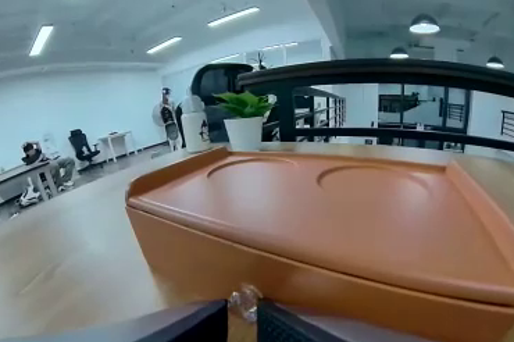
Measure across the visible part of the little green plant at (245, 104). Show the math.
Real span ≈ 13.7 cm
Endpoints: (221, 104), (271, 104)
Apparent span = 271 - 221 = 50 px
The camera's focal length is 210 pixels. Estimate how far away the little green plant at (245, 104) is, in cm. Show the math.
Depth = focal length · real span / apparent span = 210 · 13.7 / 50 = 57.5 cm
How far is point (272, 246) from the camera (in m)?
0.10
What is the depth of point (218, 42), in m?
4.85
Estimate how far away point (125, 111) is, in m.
5.59
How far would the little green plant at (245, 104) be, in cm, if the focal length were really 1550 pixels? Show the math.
Depth = focal length · real span / apparent span = 1550 · 13.7 / 50 = 424.7 cm
